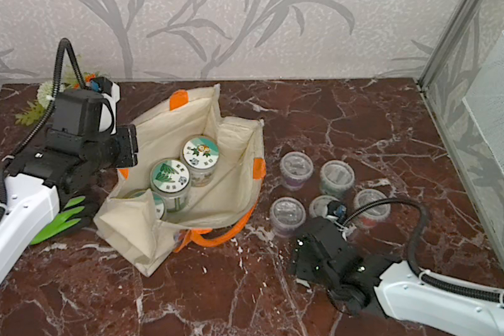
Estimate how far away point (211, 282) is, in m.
0.893
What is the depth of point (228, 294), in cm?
88.1
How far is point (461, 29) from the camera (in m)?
1.109
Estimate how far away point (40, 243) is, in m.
0.944
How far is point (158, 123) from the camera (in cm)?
87.0
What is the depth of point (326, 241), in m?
0.694
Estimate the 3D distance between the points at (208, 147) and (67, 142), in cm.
41.7
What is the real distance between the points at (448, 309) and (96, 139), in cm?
50.7
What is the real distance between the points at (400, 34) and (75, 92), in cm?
88.7
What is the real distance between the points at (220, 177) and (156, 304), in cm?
30.1
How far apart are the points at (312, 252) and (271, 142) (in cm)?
43.6
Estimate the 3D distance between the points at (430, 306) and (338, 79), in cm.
78.5
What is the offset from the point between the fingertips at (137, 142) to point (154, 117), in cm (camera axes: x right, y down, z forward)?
2.9, -4.5, 2.1
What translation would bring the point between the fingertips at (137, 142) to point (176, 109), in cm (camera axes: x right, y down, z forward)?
7.1, -6.0, 2.9
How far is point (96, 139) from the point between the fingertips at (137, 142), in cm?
14.2
